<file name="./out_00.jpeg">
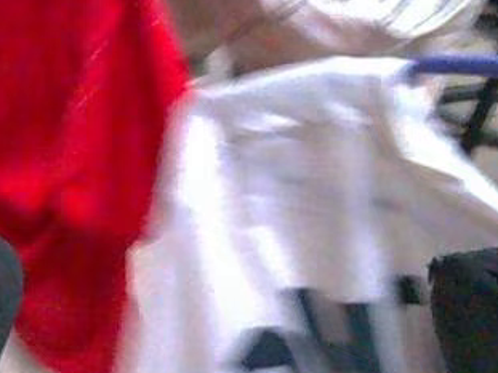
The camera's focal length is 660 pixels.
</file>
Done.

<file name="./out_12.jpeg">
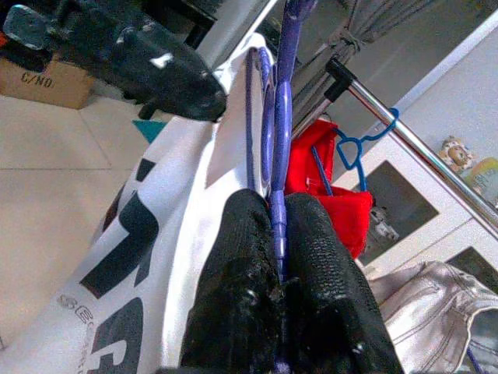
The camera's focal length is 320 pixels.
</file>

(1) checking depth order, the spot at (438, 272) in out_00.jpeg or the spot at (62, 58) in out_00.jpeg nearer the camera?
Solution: The spot at (438, 272) in out_00.jpeg.
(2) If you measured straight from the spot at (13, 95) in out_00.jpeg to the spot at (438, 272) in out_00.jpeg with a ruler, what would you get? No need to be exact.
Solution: 47 cm.
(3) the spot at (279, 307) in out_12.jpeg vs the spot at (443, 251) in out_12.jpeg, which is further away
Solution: The spot at (443, 251) in out_12.jpeg.
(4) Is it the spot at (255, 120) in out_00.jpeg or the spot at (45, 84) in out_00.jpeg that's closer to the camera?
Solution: The spot at (255, 120) in out_00.jpeg.
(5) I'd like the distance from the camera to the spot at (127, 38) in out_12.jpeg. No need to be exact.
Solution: 12 cm.
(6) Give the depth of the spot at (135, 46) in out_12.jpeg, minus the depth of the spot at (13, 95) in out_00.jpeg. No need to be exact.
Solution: -39 cm.
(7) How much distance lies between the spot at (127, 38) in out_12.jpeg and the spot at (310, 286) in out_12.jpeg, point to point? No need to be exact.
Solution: 12 cm.
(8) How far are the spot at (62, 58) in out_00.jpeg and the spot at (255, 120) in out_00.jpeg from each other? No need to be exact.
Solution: 23 cm.
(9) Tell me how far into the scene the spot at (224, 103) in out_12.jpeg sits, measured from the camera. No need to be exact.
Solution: 16 cm.
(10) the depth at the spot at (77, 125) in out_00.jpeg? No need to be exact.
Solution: 52 cm.
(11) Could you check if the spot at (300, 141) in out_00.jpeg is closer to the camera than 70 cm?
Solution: Yes.
